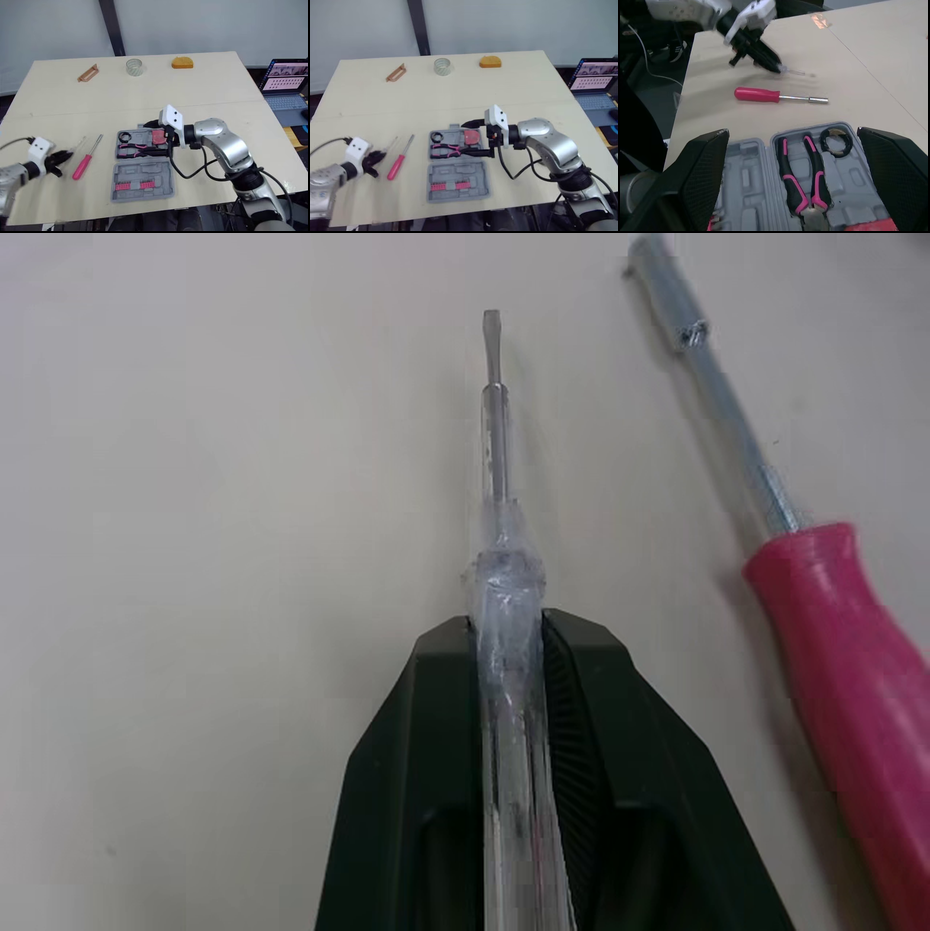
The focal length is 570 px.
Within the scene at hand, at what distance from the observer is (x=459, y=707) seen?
0.222 ft

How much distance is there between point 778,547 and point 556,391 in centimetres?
7.1

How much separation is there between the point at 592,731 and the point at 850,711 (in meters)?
0.074

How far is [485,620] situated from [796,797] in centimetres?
7.6

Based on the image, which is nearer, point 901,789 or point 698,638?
point 901,789

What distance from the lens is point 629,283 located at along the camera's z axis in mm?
167

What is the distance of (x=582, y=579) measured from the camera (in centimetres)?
13.6

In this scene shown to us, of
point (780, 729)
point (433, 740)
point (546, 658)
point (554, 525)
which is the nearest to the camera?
point (433, 740)

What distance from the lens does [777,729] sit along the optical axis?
0.388 feet

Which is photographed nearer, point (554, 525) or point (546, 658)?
point (546, 658)

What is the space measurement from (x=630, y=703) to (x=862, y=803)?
0.070 metres

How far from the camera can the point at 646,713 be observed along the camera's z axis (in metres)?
0.067

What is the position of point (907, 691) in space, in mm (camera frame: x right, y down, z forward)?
(81, 20, 104)

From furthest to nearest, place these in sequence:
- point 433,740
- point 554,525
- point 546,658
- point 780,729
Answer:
1. point 554,525
2. point 780,729
3. point 546,658
4. point 433,740

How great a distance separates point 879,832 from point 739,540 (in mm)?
65

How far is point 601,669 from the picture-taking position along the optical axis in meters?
0.073

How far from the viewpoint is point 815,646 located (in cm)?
11.4

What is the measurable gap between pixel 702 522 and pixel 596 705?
87 mm

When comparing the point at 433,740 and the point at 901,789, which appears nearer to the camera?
the point at 433,740

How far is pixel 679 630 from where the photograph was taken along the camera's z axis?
0.129 m

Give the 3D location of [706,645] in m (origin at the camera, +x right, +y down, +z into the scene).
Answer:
(0.054, 0.014, 0.127)

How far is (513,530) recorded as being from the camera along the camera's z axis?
10.7 cm

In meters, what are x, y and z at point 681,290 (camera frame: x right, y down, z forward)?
(0.058, -0.078, 0.152)
